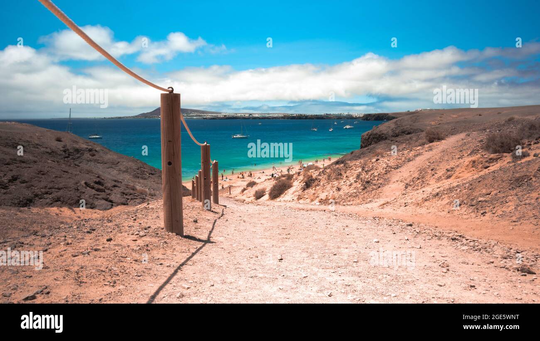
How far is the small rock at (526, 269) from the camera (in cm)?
557.0
